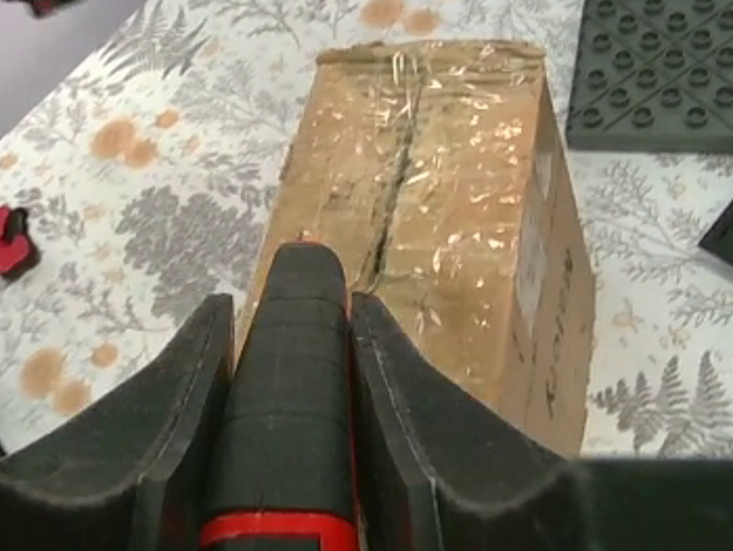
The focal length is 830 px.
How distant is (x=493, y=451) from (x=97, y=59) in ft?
2.58

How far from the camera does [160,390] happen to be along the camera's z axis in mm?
98

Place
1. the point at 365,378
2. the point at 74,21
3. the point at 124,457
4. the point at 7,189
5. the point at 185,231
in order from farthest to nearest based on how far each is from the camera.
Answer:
the point at 74,21 > the point at 7,189 > the point at 185,231 > the point at 365,378 > the point at 124,457

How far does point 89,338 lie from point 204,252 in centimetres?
11.1

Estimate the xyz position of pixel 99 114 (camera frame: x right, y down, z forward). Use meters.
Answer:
(-0.249, -0.150, 0.741)

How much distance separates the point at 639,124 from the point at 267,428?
493 millimetres

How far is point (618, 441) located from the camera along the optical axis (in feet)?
1.57

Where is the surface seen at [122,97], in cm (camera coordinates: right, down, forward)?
(-22.8, -16.6, 74.3)

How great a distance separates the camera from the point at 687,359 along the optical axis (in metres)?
0.49

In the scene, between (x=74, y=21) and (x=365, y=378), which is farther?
(x=74, y=21)

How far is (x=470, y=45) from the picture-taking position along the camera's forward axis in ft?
1.15

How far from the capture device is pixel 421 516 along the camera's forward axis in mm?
67

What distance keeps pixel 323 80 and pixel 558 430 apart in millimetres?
197

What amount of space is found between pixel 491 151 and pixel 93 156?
49.2 cm

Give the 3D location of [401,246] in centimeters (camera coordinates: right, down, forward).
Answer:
(1.3, -1.2, 32.1)

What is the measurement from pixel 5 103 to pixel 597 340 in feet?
2.03

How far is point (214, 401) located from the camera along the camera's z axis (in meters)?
0.10

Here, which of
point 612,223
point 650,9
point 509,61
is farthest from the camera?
point 650,9

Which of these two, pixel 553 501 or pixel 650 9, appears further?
pixel 650 9

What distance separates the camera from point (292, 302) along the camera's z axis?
0.13 metres

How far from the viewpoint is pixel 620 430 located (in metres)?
0.48

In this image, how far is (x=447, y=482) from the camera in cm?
7.2

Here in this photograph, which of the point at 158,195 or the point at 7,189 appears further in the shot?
the point at 7,189
